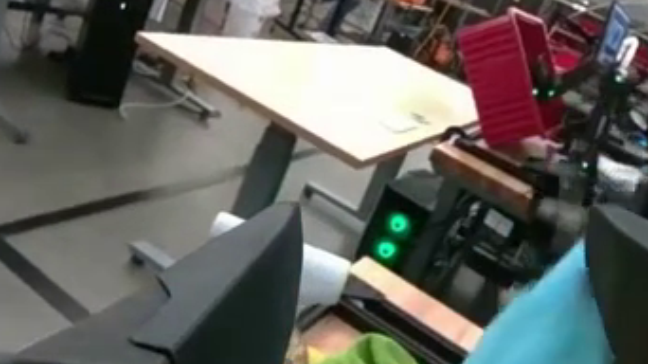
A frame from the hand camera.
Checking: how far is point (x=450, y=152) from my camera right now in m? 1.78 m.
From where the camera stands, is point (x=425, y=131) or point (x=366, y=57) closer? Point (x=425, y=131).
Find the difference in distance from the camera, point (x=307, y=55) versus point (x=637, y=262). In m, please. 2.18 m.
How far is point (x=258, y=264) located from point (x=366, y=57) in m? 2.67 m.
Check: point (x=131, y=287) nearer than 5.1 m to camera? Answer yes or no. Yes.
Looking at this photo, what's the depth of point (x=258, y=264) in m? 0.08 m.
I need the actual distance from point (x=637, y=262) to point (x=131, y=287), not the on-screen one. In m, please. 2.19 m.
